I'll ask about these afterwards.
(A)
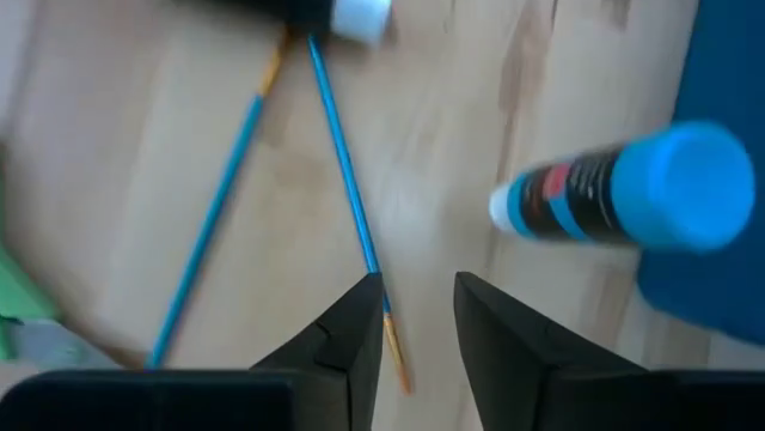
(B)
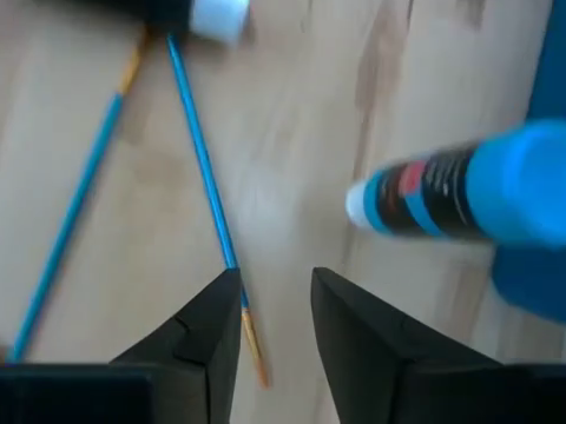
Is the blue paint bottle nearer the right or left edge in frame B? right
